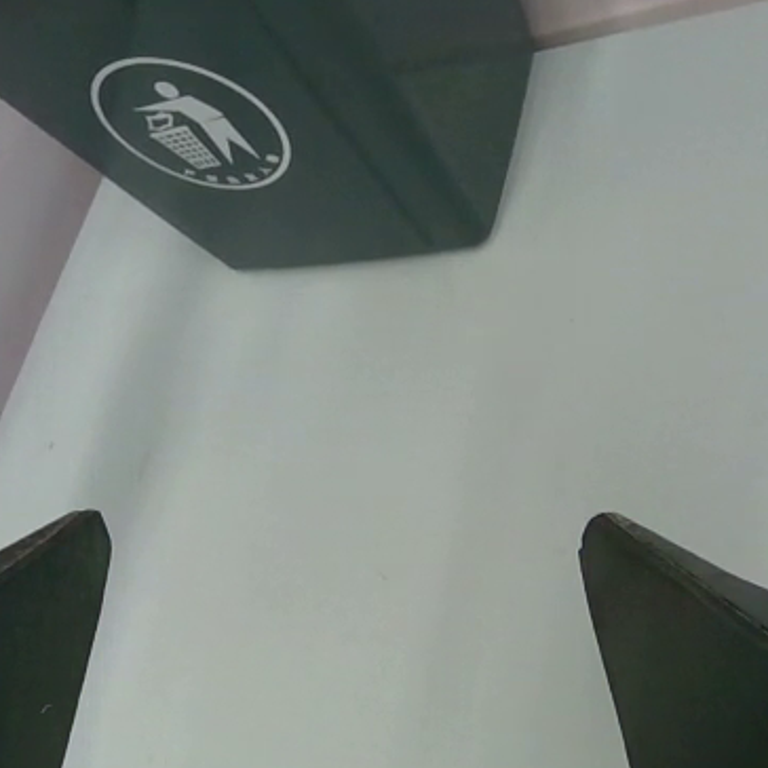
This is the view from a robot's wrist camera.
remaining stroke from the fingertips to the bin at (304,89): 14.6 in.
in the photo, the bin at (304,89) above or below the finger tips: Above.
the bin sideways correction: Left by 1.0 in.
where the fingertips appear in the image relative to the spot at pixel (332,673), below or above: Above.
